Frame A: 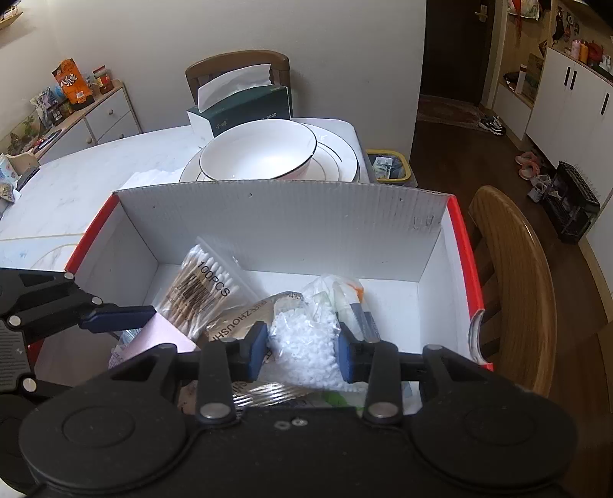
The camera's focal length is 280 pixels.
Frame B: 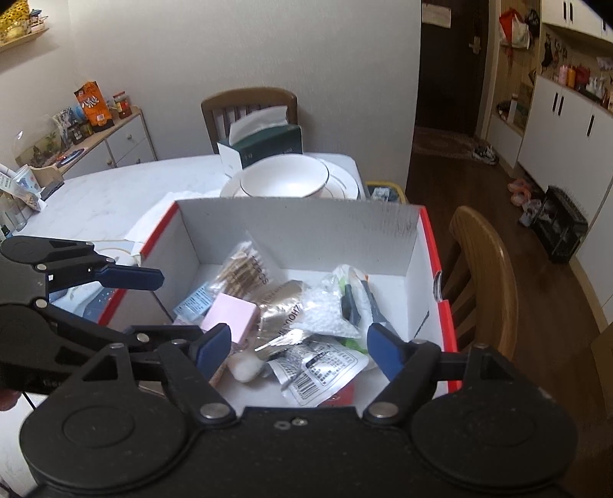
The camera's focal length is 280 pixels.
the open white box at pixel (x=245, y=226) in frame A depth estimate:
22.6 cm.
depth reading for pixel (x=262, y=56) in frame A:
81.9 cm.
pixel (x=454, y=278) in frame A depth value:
15.4 cm.
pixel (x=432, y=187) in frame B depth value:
180.4 cm.
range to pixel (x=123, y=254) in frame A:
22.9 cm.
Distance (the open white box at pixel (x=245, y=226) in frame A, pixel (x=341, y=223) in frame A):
7.6 cm.
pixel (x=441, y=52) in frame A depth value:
180.2 cm.
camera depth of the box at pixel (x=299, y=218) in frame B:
30.0 cm.
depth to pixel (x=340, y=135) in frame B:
117.2 cm.
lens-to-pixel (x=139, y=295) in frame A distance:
25.5 cm.
